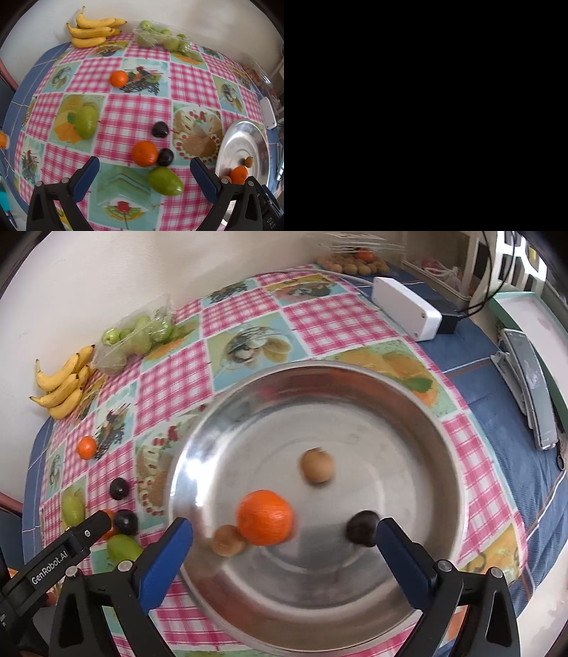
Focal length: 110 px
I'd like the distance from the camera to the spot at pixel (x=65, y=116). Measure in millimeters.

184 millimetres

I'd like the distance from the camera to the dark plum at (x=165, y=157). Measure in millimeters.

143 millimetres

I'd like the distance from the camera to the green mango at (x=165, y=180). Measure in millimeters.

123 millimetres

